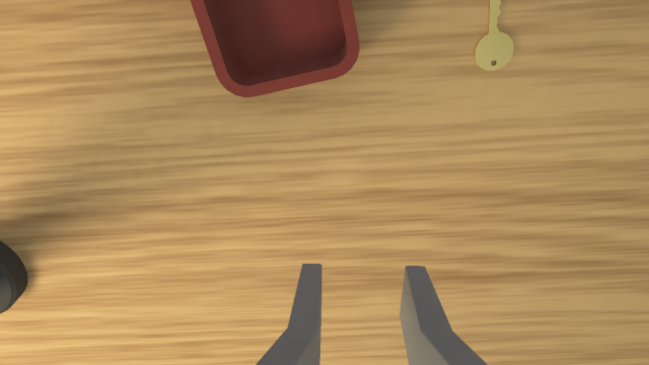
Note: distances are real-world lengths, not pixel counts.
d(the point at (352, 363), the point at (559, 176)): 27.9 cm
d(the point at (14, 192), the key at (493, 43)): 40.2 cm
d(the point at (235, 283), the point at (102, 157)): 16.3 cm
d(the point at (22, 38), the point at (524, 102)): 37.1 cm
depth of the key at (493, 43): 30.8 cm
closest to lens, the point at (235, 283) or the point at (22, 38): the point at (22, 38)
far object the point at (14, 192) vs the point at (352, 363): the point at (352, 363)
